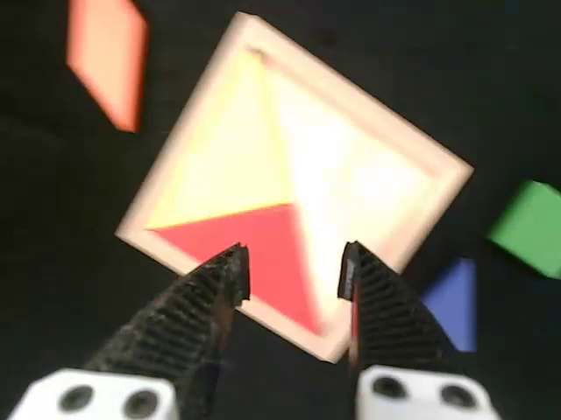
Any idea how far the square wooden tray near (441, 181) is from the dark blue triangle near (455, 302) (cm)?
6.3 cm.
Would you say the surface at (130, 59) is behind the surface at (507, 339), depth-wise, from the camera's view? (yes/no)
No.
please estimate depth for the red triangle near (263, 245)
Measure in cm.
20.2 cm.
